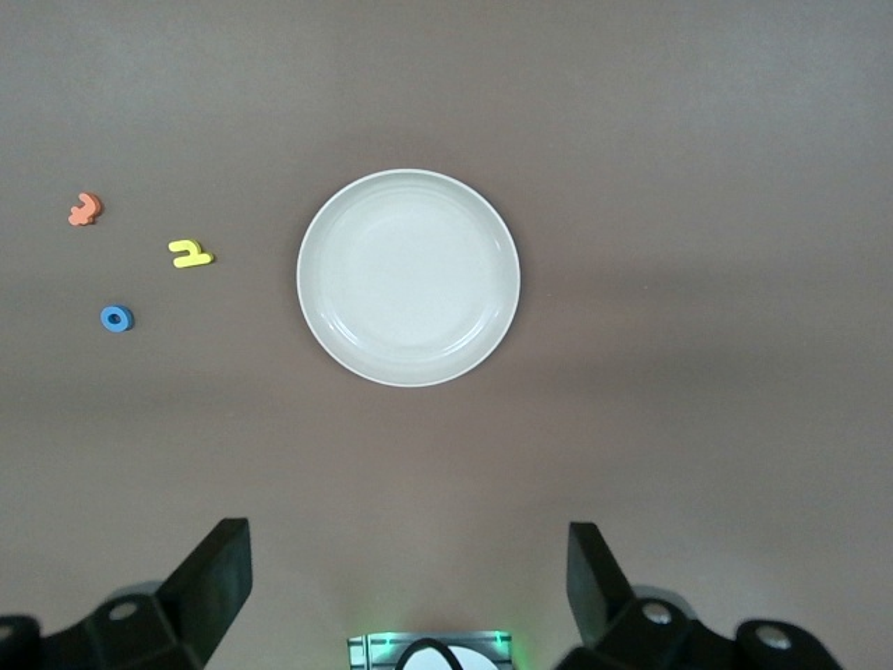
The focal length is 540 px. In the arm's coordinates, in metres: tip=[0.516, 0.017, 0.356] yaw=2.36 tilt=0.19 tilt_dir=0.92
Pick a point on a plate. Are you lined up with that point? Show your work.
Plate: at (410, 272)
Where the gripper would land: (424, 288)
Offset right in the image ≈ -0.012 m
Offset up in the image ≈ 0.015 m
Image right, in the arm's axes = (cos(yaw), sin(yaw)) = (cos(2.36), sin(2.36)) = (-0.710, 0.704)
Image up, in the arm's axes = (-sin(yaw), cos(yaw)) = (-0.704, -0.710)
Move = offset right * image right + offset up * image up = -0.012 * (-0.710, 0.704) + 0.015 * (-0.704, -0.710) = (-0.002, -0.019) m
New position = tip + move = (0.516, 0.017) + (-0.002, -0.019) = (0.514, -0.002) m
Distance to move = sqrt((-0.002)^2 + (-0.019)^2) = 0.019 m
Lined up (within 0.02 m)? 0.019 < 0.02, so yes
